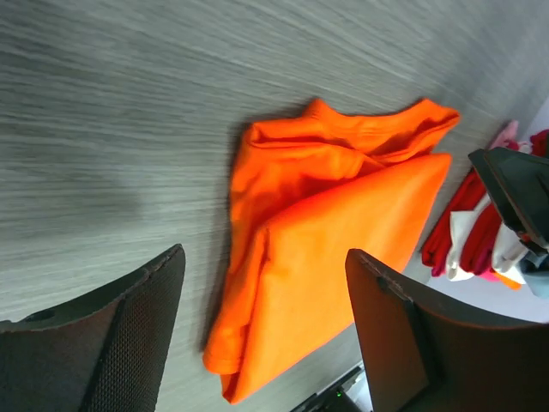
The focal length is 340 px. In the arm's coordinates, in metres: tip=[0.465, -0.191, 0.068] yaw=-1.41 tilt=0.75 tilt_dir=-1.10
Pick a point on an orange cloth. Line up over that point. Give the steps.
Orange cloth: at (327, 182)
Spot straight below the gripper: (206, 199)
Error right in the image ~ 0.078 m
Error up in the image ~ -0.016 m, ignoring height (the point only appears above the landing spot because of the viewpoint)
Image right, in the arm's axes = (cos(yaw), sin(yaw)) = (cos(-1.41), sin(-1.41)) = (0.160, -0.987)
Image up, in the arm's axes = (-sin(yaw), cos(yaw)) = (0.987, 0.160)
Move = error right * image right + error up * image up = 0.078 * (0.160, -0.987) + (-0.016) * (0.987, 0.160) = (-0.003, -0.080) m
Target = tip + move = (0.465, -0.191) + (-0.003, -0.080) = (0.462, -0.271) m
Distance to move = sqrt((-0.003)**2 + (-0.080)**2) = 0.080 m
Lined up already (within 0.02 m)? 0.080 >= 0.02, so no
